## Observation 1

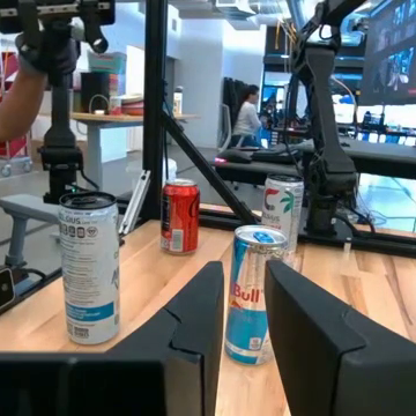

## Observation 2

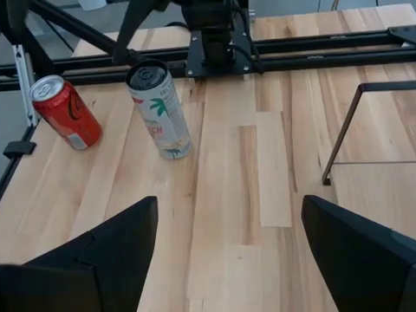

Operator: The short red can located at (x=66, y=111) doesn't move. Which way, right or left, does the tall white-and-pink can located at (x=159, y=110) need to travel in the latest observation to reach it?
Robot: left
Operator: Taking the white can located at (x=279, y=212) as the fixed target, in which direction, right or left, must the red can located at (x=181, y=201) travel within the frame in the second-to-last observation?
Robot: right
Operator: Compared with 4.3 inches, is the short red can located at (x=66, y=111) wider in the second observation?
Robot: no
